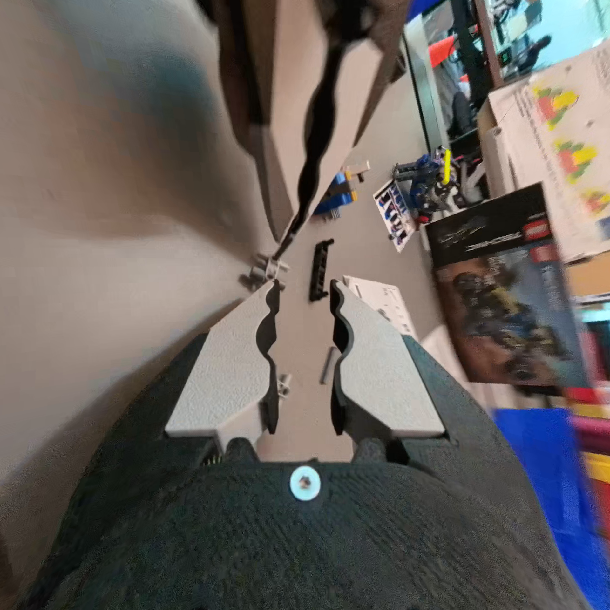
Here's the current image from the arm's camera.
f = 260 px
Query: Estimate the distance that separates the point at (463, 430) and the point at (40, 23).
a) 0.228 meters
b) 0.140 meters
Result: a
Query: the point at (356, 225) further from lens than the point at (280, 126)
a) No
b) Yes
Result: b
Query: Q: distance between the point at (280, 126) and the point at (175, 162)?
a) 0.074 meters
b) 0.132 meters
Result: a
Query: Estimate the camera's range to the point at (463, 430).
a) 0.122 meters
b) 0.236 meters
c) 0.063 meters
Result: c
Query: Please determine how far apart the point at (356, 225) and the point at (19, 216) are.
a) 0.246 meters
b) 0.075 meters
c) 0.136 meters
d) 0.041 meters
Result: a
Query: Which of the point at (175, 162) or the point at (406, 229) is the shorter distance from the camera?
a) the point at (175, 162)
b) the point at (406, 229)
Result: a
